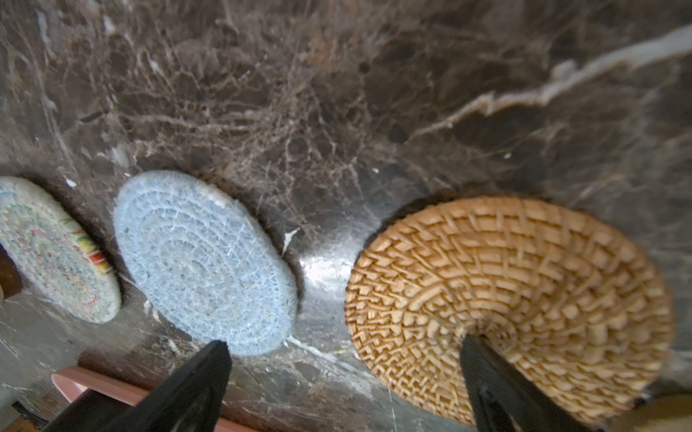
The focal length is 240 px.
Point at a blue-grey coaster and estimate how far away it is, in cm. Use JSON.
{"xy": [207, 267], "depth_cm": 12.1}
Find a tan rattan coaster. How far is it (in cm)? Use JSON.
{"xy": [515, 270], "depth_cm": 7.8}
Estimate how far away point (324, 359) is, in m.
0.135
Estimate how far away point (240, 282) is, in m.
0.119
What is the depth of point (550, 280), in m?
0.076
